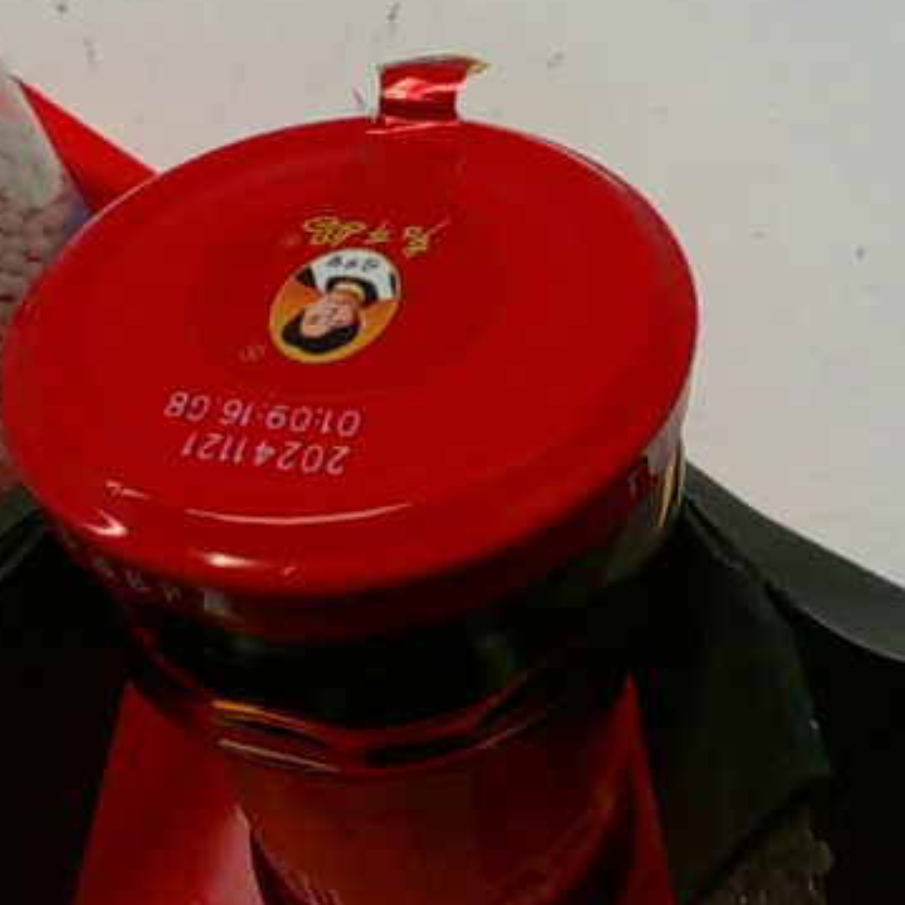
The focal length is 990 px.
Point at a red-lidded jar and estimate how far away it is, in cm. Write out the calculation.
Location: (344, 389)
Opposite edges: (144, 689), (687, 374)
Size in the image = √((687 - 144)² + (689 - 374)²) = 628 px
Real size ≈ 5.5 cm
Depth = focal length · real size / size in the image = 990 · 5.5 / 628 = 8.7 cm
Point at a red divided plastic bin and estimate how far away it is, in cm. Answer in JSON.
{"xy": [165, 865], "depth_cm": 19.9}
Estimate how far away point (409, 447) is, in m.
0.08
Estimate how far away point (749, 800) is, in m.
0.09
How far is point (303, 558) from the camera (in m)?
0.07
